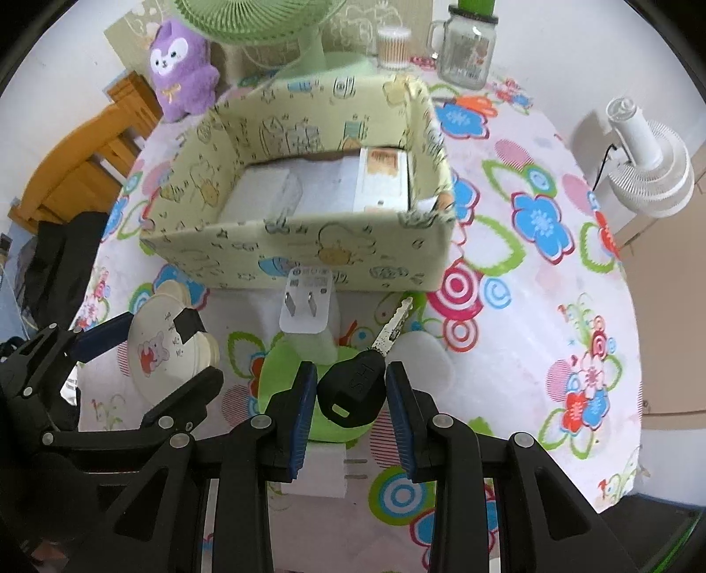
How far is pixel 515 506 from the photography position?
4.5cm

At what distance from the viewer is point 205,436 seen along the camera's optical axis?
192mm

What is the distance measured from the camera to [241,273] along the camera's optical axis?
18.0 cm

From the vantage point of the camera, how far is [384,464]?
0.576 feet

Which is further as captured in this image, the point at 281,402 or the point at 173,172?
the point at 173,172

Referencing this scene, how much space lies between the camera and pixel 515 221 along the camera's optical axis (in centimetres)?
22.1

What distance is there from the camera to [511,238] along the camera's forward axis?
0.709 feet

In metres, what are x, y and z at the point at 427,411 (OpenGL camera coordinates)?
(0.026, -0.037, -0.084)

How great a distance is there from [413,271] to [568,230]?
0.209m

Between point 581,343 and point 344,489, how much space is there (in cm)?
23.6

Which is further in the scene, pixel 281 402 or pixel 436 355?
pixel 436 355

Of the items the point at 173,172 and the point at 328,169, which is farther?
the point at 328,169

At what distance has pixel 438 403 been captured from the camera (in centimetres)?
18.5

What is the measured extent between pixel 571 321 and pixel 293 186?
0.922 ft

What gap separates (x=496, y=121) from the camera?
10.50 inches

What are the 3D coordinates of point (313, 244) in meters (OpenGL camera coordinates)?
(-0.019, 0.030, -0.137)

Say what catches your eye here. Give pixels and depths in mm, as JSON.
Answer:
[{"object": "key", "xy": [353, 390], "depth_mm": 117}, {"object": "white plug adapter", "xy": [307, 309], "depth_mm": 151}]

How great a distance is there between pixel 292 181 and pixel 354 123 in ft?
0.254
